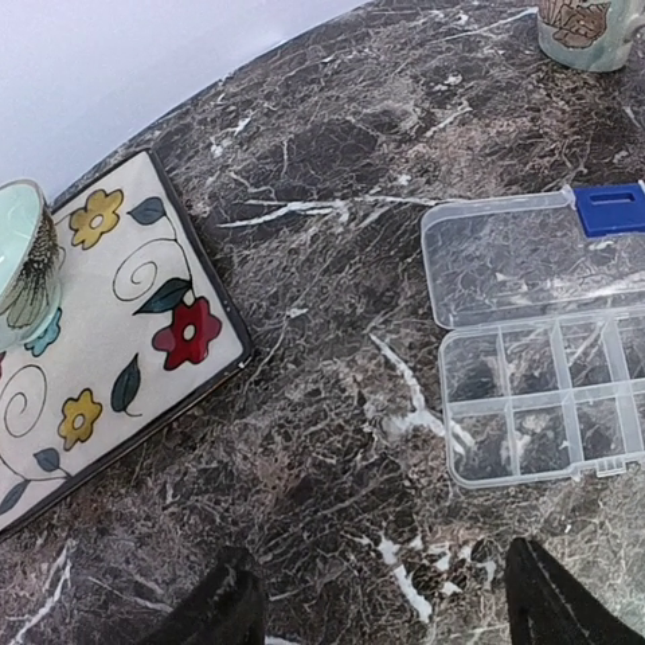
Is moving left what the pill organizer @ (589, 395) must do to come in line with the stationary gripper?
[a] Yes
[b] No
[a]
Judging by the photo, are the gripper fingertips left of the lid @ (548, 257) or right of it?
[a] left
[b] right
[a]
